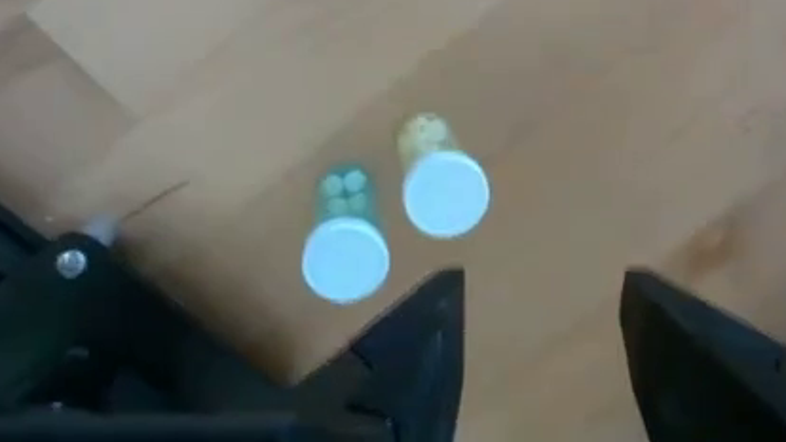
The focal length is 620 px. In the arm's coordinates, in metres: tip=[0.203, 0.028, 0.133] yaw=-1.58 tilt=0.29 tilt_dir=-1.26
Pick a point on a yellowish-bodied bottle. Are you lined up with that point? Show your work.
Yellowish-bodied bottle: at (443, 192)
Spot straight below the gripper: (447, 195)
Error right in the image ≈ -0.001 m
Error up in the image ≈ 0.001 m
Image right, in the arm's axes = (cos(yaw), sin(yaw)) = (cos(-1.58), sin(-1.58)) = (-0.009, -1.000)
Image up, in the arm's axes = (-sin(yaw), cos(yaw)) = (1.000, -0.009)
Move = error right · image right + error up · image up = -0.001 · (-0.009, -1.000) + 0.001 · (1.000, -0.009) = (0.001, 0.001) m
Target = tip + move = (0.203, 0.028) + (0.001, 0.001) = (0.204, 0.029) m
Length of the move = √(0.001² + 0.001²) = 0.001 m
Lined up (within 0.02 m)? 0.001 < 0.02, so yes
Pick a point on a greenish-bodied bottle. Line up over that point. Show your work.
Greenish-bodied bottle: at (342, 249)
Spot straight below the gripper: (447, 195)
Error right in the image ≈ -0.031 m
Error up in the image ≈ -0.018 m
Image right, in the arm's axes = (cos(yaw), sin(yaw)) = (cos(-1.58), sin(-1.58)) = (-0.009, -1.000)
Image up, in the arm's axes = (-sin(yaw), cos(yaw)) = (1.000, -0.009)
Move = error right · image right + error up · image up = -0.031 · (-0.009, -1.000) + (-0.018) · (1.000, -0.009) = (-0.018, 0.031) m
Target = tip + move = (0.203, 0.028) + (-0.018, 0.031) = (0.185, 0.059) m
Length of the move = √((-0.018)² + 0.031²) = 0.036 m
Lined up before the move (within 0.02 m)? 0.036 ≥ 0.02, so no
